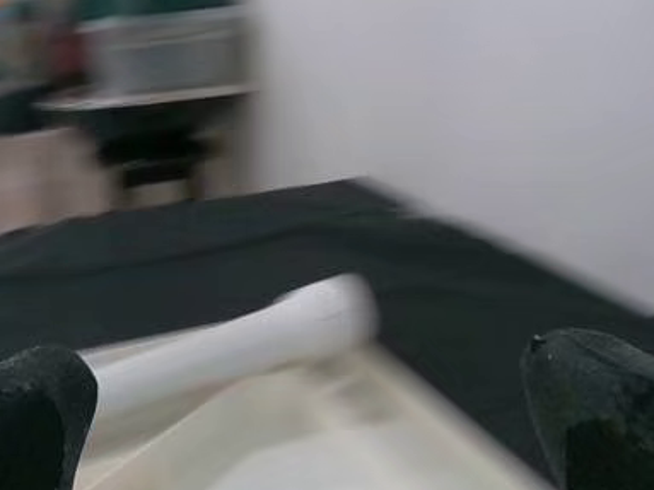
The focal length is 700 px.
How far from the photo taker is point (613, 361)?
84mm

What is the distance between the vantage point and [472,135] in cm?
84.7

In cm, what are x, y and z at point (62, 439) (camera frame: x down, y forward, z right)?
(2.4, 8.3, -3.3)

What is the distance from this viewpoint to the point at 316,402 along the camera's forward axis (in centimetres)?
41.2

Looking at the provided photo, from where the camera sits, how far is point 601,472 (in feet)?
0.26

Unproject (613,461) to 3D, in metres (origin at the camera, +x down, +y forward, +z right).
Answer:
(0.024, 0.078, 0.032)

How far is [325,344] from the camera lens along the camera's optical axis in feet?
1.46

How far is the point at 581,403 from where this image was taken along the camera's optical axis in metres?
0.09

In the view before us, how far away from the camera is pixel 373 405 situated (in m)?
0.41

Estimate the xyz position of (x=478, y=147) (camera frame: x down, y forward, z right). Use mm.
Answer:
(-112, 839, 175)

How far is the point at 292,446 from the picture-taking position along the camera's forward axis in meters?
0.37

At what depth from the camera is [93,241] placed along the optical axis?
0.77m
